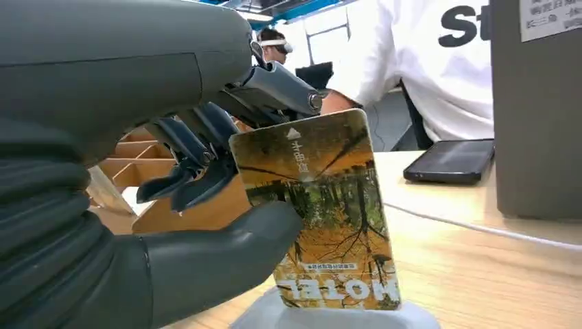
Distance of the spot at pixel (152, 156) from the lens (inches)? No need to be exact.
~11 in

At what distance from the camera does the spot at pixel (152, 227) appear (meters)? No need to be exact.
~0.19 m

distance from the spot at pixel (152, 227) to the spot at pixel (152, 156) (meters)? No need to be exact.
~0.12 m

